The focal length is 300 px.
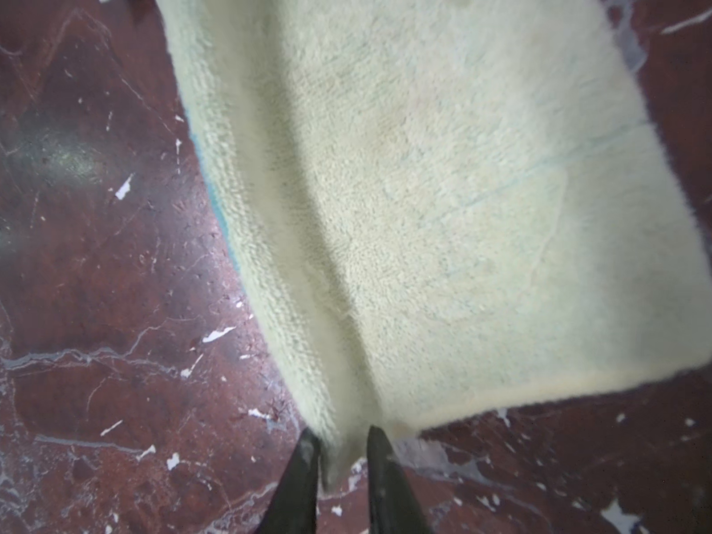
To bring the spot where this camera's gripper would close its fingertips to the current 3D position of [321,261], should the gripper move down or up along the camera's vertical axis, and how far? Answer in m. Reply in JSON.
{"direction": "up", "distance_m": 0.053}

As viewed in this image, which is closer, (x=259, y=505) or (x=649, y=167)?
(x=649, y=167)

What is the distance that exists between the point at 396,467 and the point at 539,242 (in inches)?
2.91

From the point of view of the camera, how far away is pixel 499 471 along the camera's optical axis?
11.2cm

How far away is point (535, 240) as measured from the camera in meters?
0.10

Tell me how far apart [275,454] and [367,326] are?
0.07 m

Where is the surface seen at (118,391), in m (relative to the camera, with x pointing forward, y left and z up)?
(0.137, 0.114, -0.056)

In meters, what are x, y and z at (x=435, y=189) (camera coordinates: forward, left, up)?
(0.098, -0.025, 0.023)

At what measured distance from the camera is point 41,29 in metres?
0.13

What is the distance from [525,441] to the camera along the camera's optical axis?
0.11 metres

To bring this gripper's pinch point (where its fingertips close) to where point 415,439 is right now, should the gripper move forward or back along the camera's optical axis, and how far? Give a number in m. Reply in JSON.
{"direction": "forward", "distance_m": 0.022}

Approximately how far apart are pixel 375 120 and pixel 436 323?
2.57 inches

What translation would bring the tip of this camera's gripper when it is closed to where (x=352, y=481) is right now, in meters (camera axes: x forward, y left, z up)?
(0.027, -0.005, -0.030)

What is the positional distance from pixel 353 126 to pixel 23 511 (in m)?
0.25

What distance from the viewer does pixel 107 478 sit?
0.14 meters

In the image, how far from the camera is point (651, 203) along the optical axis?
9.3 cm

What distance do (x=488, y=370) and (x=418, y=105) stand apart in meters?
0.08

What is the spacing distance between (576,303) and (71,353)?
0.21 meters

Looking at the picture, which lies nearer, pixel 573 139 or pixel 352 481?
pixel 573 139

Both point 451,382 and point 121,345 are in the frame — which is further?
point 121,345

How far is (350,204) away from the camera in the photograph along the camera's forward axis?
102 mm

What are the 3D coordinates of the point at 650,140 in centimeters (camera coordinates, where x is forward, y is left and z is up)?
(9.3, -8.5, 3.4)

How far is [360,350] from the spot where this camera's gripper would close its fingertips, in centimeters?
2.8

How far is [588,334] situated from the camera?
9.8 cm

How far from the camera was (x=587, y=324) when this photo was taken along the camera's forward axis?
0.10 meters
